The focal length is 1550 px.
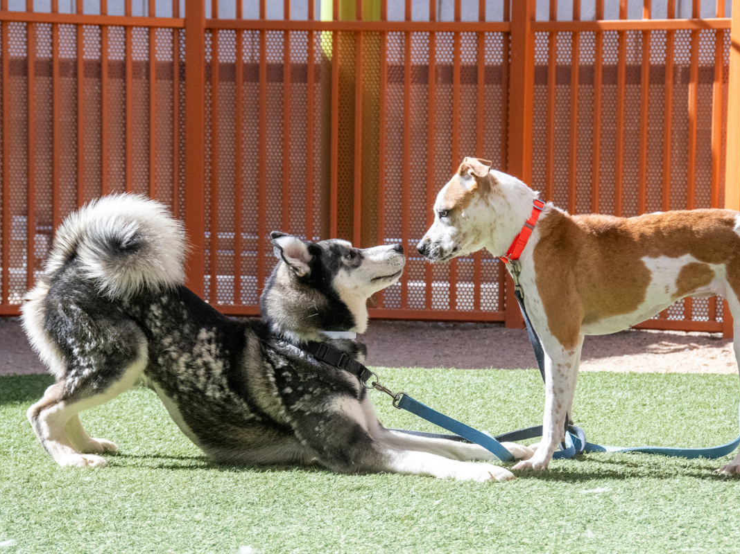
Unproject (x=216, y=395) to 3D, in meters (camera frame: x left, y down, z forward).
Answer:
(0.64, 0.49, 6.47)

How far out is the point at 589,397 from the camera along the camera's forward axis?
9.47 metres

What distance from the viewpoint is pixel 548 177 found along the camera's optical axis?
47.8 feet

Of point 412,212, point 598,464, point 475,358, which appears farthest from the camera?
point 412,212

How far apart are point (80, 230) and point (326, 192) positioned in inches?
339

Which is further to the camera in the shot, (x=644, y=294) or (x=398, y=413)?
(x=398, y=413)

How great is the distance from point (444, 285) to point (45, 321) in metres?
8.77

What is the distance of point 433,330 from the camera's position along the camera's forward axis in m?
15.2

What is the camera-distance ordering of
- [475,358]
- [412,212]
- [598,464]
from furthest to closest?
[412,212] → [475,358] → [598,464]

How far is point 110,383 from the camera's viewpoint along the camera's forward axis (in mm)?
6297

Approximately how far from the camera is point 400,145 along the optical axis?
15037 mm

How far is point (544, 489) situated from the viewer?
5616 mm

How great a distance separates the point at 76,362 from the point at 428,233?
1584 mm

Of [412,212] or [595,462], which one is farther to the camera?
[412,212]

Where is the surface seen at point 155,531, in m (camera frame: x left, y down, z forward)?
(0.67, 0.80, 4.85)

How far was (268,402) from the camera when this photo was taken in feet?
21.3

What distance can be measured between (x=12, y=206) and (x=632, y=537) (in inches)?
430

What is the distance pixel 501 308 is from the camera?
49.2 ft

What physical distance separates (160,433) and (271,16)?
11159 mm

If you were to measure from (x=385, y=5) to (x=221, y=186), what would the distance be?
2.36 metres

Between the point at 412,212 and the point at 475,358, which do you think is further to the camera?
the point at 412,212

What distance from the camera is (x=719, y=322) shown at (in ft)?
45.5

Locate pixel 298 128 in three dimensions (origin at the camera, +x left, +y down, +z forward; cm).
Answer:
(69, -145, 1508)
